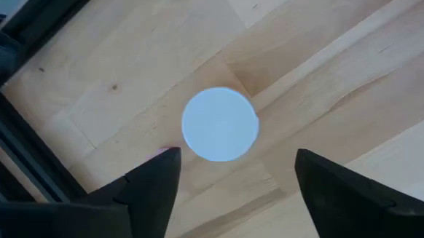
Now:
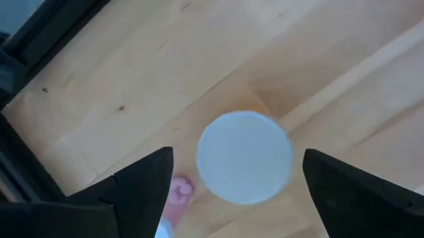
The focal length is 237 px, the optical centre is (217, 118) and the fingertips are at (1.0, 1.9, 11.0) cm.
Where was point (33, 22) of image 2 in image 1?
[32, 4]
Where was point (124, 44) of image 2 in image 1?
[116, 29]
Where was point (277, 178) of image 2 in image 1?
[246, 143]
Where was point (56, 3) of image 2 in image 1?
out of view
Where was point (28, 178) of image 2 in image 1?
[29, 150]
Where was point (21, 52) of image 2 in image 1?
[20, 33]
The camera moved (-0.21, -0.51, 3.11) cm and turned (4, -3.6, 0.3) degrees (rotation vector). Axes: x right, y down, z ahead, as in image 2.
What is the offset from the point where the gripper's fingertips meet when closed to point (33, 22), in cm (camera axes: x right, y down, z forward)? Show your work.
In image 1: (32, 4)
Lens distortion: small
Corrected for the turn = (32, 4) rotated by (-4, 3.6, -0.3) degrees = (59, 29)
Disparity in x = 59 - 33 = 26 px
Pixels from centre = 59 - 217 = -158 px
Depth = (focal length * move right - pixels from centre * move ahead) / disparity = (237 * (-0.21) - (-158) * 3.11) / 26 = (-49.77 - (-491.38)) / 26 = 441.61 / 26 = 17.0 cm
Right of the camera ~ -13.4 cm
Down from the camera ~ -7.0 cm
From the fingertips = (right, down, depth) - fingertips = (-13.4, -7.0, 17.0) - (1.0, 1.9, 11.0) = (-14.4, -8.9, 6.0) cm
Between the fingers? no
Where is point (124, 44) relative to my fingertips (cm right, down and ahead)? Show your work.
In image 1: (116, 29)
Lens distortion: small
Corrected for the turn = (116, 29) rotated by (-4, 3.6, -0.3) degrees = (135, 50)
Disparity in x = 135 - 124 = 11 px
Pixels from centre = 135 - 217 = -82 px
Depth = (focal length * move right - pixels from centre * move ahead) / disparity = (237 * (-0.21) - (-82) * 3.11) / 11 = (-49.77 - (-255.02)) / 11 = 205.25 / 11 = 18.7 cm
Right of the camera = (x - centre x) * depth / focal length = (124 - 217) * 18.7 / 237 = -7.3 cm
Down from the camera = (y - centre y) * depth / focal length = (44 - 118) * 18.7 / 237 = -5.8 cm
From the fingertips = (right, down, depth) - fingertips = (-7.3, -5.8, 18.7) - (1.0, 1.9, 11.0) = (-8.3, -7.7, 7.7) cm
Between the fingers? no
